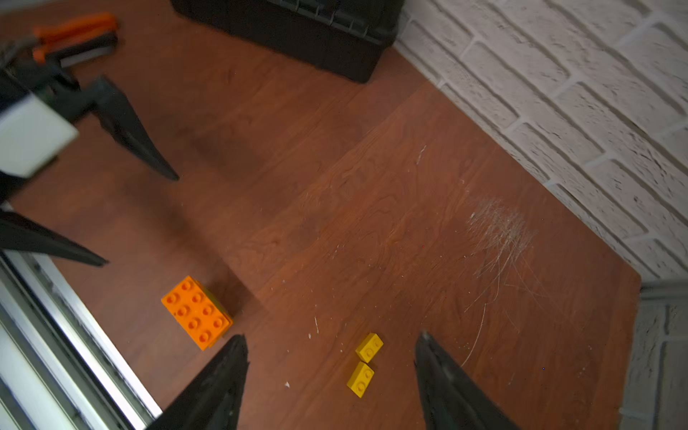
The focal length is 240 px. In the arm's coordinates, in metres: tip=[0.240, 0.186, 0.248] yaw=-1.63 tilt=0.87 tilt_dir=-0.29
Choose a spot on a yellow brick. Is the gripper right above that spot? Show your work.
Yellow brick: pixel (361, 377)
Going straight down, the gripper lands at: (285, 323)
Gap right in the picture ≈ 0.097 m
Gap up in the picture ≈ -0.056 m
Picture right, in the arm's axes = (cos(yaw), sin(yaw)) = (cos(-1.63), sin(-1.63)) = (-0.059, -0.998)
Picture up, in the arm's axes = (-sin(yaw), cos(yaw)) = (0.998, -0.059)
Move = gap right × picture right + gap up × picture up = 0.097 × (-0.059, -0.998) + (-0.056) × (0.998, -0.059) = (-0.062, -0.094) m
New position = tip + move = (0.240, 0.186) + (-0.062, -0.094) = (0.178, 0.092) m
Length of the move = √((-0.062)² + (-0.094)²) = 0.113 m
Lined up (within 0.02 m)? 0.113 ≥ 0.02, so no
